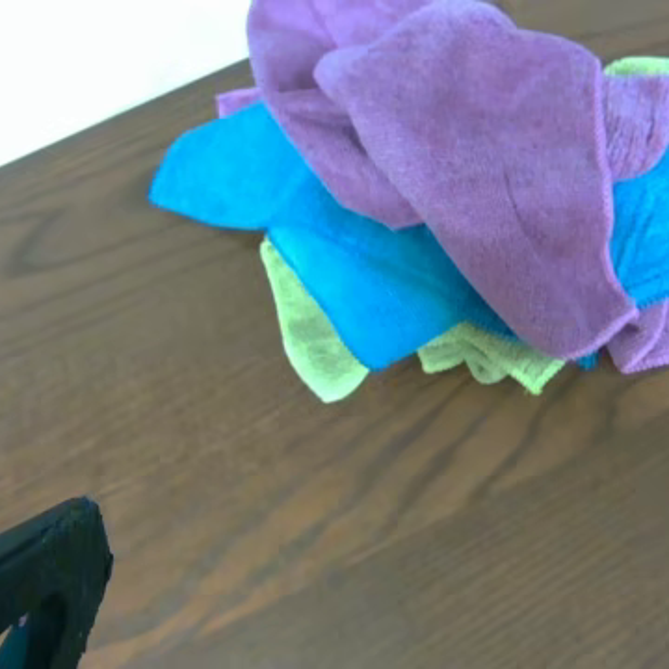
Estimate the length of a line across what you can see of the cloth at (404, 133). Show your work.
Actual size ~ 17.9 cm
Opposite edges: (255, 75), (611, 215)
Apparent size = sqrt((611 - 255)**2 + (215 - 75)**2) = 383 px
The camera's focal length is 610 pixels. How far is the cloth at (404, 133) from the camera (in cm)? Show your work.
Depth = focal length * actual size / apparent size = 610 * 17.9 / 383 = 28.5 cm
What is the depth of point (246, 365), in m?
0.33
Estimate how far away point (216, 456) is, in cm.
31.4
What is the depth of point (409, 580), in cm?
27.5
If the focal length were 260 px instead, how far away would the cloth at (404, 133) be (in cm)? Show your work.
Depth = focal length * actual size / apparent size = 260 * 17.9 / 383 = 12.2 cm
